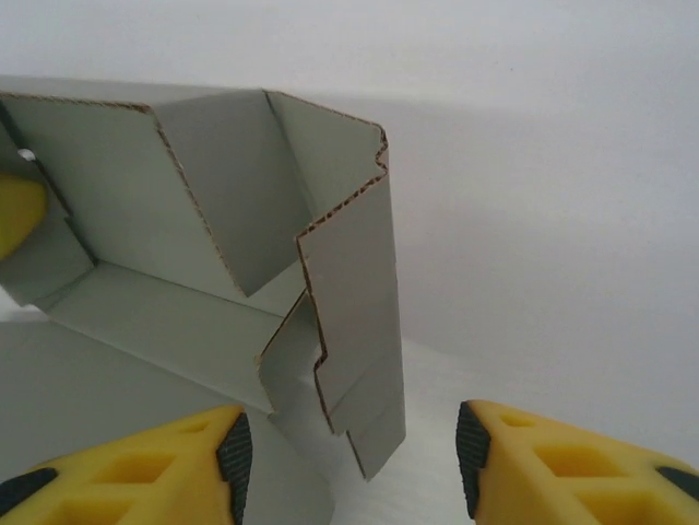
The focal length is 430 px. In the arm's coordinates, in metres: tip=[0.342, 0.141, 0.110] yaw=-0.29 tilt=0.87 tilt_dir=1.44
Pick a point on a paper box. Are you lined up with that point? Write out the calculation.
Paper box: at (212, 188)
Going straight down, the gripper lands at: (374, 427)
Offset right in the image ≈ -0.033 m
Offset up in the image ≈ 0.056 m
Image right, in the arm's axes = (cos(yaw), sin(yaw)) = (cos(-0.29), sin(-0.29)) = (0.958, -0.286)
Image up, in the arm's axes = (-sin(yaw), cos(yaw)) = (0.286, 0.958)
Move = offset right * image right + offset up * image up = -0.033 * (0.958, -0.286) + 0.056 * (0.286, 0.958) = (-0.016, 0.063) m
Target = tip + move = (0.342, 0.141) + (-0.016, 0.063) = (0.326, 0.204) m
Distance to move = sqrt((-0.016)^2 + 0.063^2) = 0.065 m
Lined up (within 0.02 m)? 0.065 >= 0.02, so no
